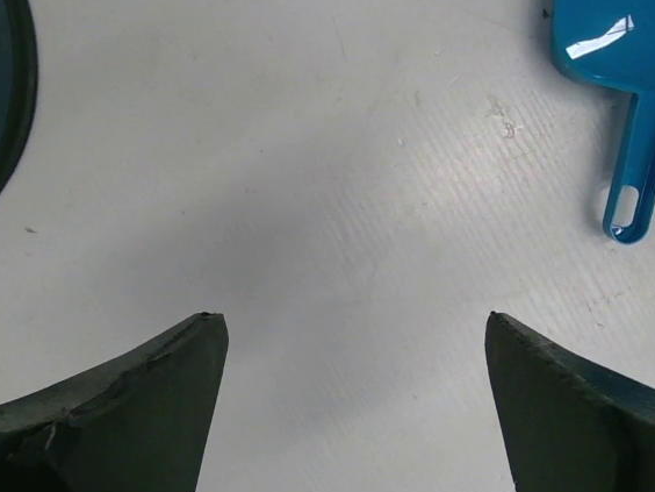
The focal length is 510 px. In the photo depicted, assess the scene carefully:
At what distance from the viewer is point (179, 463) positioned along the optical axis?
0.369 ft

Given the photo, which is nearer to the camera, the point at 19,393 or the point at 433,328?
the point at 433,328

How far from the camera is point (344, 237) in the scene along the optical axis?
278mm

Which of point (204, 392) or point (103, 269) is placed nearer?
point (204, 392)

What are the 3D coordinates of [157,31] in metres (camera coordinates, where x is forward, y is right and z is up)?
(0.279, -0.089, 0.113)

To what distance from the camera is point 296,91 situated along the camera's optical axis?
10.78 inches

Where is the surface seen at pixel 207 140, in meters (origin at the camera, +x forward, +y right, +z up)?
(0.281, -0.064, 0.057)

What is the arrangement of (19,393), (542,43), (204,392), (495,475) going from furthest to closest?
1. (19,393)
2. (495,475)
3. (542,43)
4. (204,392)

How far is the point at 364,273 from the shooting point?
0.916 ft

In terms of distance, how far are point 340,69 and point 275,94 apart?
0.037 metres

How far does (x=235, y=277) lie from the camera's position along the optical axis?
28.7cm

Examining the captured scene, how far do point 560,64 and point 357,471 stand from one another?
0.251 meters

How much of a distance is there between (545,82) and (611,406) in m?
0.226

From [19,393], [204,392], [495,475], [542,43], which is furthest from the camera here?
[19,393]

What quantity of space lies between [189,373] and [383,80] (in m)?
0.199

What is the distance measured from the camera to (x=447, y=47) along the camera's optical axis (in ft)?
0.864

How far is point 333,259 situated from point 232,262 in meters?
0.057

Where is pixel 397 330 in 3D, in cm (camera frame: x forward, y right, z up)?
(28.0, 4.1, -4.8)

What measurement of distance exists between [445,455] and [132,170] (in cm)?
24.0

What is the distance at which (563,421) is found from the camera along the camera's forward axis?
0.288 ft

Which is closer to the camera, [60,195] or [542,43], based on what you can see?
[542,43]

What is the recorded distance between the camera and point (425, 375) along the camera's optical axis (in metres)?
0.281

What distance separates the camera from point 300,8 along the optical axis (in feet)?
0.884
